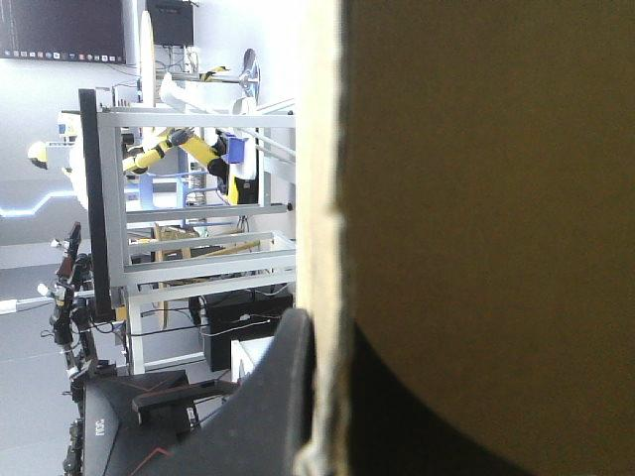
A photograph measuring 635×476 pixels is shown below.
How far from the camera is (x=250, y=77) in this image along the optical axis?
10.733 ft

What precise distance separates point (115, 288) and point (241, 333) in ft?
4.492

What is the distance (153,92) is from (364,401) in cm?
307.0

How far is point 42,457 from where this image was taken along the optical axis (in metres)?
2.749

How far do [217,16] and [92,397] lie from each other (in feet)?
10.514

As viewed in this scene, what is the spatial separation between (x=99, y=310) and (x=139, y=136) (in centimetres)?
183.5

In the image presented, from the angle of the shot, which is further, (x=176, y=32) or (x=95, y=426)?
(x=176, y=32)

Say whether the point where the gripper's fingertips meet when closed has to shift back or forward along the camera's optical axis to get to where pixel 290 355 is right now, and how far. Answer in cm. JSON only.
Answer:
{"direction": "back", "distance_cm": 2.8}

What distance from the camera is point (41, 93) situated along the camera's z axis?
14.360 ft

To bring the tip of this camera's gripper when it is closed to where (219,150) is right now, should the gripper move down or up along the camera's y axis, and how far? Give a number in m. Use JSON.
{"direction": "up", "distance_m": 0.409}

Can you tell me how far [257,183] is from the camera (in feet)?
8.367

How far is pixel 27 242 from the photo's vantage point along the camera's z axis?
173.70 inches

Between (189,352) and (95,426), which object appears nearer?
(95,426)

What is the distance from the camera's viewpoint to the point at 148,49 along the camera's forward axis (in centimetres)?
286.1

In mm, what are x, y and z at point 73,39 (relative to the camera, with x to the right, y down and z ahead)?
(-2145, -1565, 4441)

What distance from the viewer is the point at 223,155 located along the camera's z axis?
9.411 ft

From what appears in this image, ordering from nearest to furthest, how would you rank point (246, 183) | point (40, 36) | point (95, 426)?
point (95, 426) → point (246, 183) → point (40, 36)

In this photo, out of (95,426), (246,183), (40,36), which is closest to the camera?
(95,426)

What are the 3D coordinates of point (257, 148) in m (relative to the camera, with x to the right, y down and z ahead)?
(-0.271, -0.316, 2.366)

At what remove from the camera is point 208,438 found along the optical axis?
0.067 m

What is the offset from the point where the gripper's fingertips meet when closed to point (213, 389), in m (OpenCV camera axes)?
(-0.298, 0.493, 1.349)

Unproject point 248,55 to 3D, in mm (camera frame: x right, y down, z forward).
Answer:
(-438, -1072, 3321)

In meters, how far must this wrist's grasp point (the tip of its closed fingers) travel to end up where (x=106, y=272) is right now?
1.556

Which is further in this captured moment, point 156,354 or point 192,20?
point 192,20

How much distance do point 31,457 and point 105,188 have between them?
2096mm

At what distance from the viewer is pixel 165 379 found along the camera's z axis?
5.296ft

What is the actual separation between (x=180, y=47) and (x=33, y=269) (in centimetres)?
238.7
